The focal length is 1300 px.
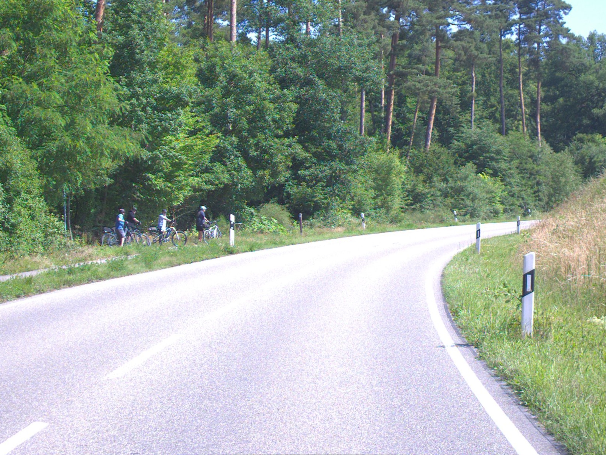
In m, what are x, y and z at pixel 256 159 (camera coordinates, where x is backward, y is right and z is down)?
(-66.80, -2.39, -3.49)

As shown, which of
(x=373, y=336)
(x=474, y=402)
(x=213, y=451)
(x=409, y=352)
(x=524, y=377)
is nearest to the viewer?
(x=213, y=451)

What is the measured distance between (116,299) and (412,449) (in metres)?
12.1

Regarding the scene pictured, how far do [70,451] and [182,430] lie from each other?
1053 millimetres

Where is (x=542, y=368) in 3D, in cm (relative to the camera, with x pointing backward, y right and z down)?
(-1094, 202, 118)

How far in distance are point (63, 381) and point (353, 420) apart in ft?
9.70

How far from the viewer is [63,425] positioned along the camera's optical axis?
878 cm

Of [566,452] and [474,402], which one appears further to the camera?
[474,402]

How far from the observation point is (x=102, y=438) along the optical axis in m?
8.34

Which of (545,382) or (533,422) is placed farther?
(545,382)

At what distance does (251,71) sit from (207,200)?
7.47m

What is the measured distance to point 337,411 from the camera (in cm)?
957

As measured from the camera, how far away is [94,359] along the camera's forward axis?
12366 mm

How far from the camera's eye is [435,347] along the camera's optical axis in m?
14.0

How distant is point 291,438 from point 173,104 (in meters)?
50.1

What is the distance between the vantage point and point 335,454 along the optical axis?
7905 millimetres

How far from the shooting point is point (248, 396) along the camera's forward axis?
10.2 meters

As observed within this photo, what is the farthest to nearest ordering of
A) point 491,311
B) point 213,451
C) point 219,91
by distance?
point 219,91, point 491,311, point 213,451

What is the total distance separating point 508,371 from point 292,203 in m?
64.4

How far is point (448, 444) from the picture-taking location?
8.45 meters

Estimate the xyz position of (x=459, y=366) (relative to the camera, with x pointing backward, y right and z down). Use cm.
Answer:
(-1236, 149, 132)

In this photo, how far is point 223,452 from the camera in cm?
799

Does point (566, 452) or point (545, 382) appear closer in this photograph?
point (566, 452)
